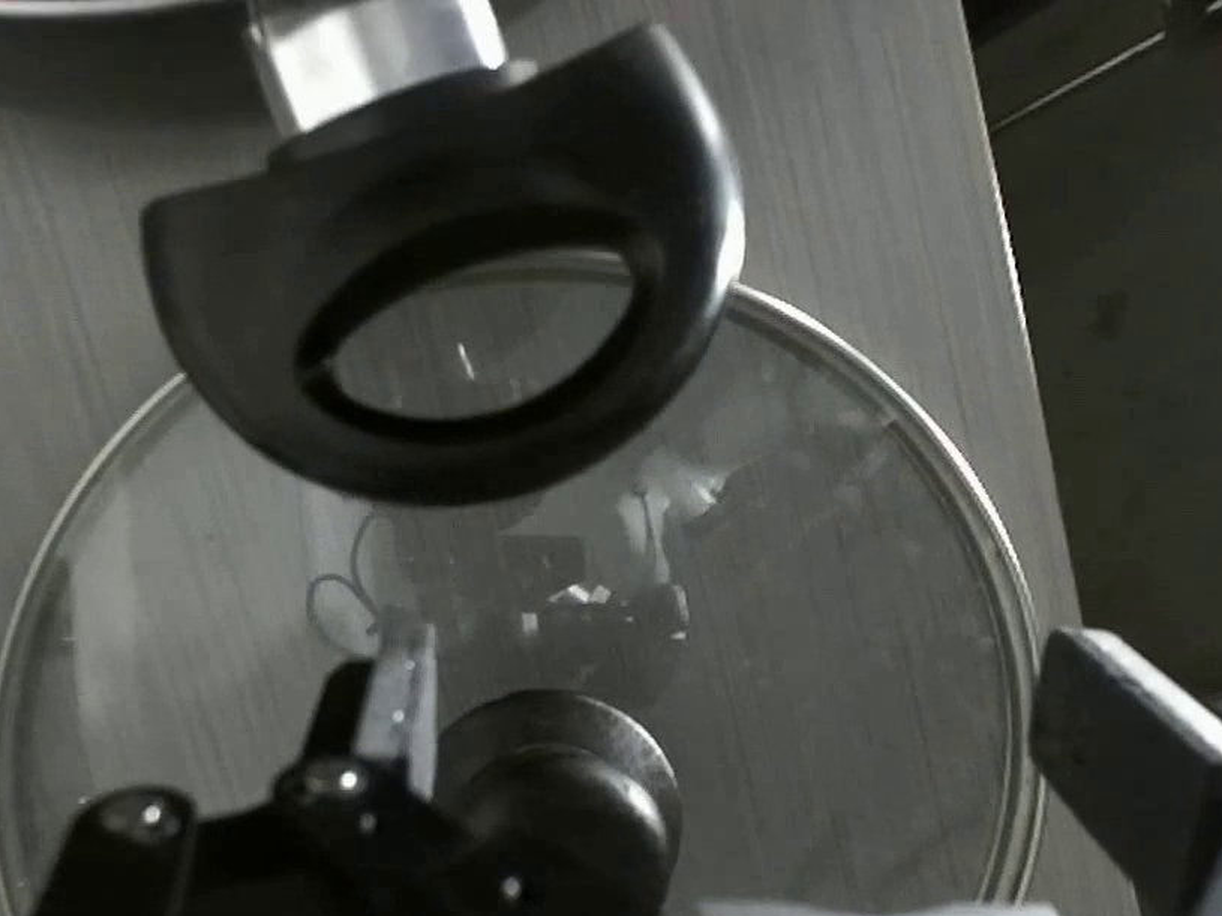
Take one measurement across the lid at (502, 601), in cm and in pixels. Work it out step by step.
Real span ≈ 24.2 cm
Endpoints: (18, 606), (1026, 597)
Apparent span = sqrt((1026 - 18)^2 + (606 - 597)^2) = 1008 px
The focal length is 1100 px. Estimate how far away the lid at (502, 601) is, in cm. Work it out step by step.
Distance = focal length * real span / apparent span = 1100 * 24.2 / 1008 = 26.4 cm
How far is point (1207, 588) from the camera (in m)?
1.255
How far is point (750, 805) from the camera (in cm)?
27.4
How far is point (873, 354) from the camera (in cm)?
26.3
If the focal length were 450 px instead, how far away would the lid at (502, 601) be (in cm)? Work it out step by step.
Distance = focal length * real span / apparent span = 450 * 24.2 / 1008 = 10.8 cm
